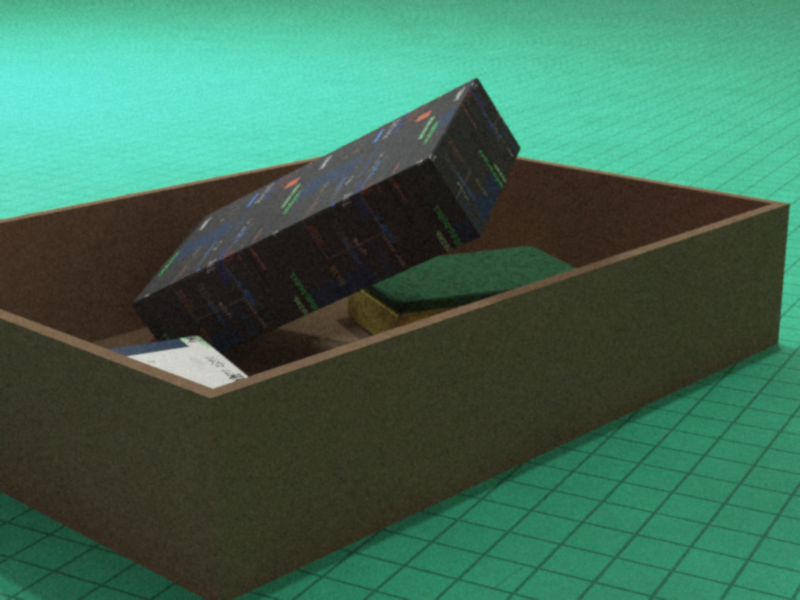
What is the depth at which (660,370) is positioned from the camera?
0.667 meters

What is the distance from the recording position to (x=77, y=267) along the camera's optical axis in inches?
28.47

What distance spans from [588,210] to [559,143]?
1.582 feet

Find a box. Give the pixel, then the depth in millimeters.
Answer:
[336,224], 632 millimeters

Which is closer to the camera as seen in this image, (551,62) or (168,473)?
(168,473)

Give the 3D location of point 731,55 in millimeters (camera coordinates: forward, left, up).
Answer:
(1867, -431, 318)

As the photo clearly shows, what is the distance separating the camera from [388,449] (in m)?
0.534

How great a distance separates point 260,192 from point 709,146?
2.114ft

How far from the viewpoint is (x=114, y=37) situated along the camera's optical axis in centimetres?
203.9

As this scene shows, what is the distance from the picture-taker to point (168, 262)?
71.6 cm

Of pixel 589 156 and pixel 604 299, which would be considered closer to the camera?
pixel 604 299

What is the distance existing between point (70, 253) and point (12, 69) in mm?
1081

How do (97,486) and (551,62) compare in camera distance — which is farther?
(551,62)

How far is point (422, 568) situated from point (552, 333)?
131 mm

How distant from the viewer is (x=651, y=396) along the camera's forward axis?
0.666 meters

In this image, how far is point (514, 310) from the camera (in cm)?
57.4

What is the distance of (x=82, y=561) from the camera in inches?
20.28

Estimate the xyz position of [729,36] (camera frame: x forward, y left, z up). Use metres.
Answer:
(2.070, -0.475, 0.380)
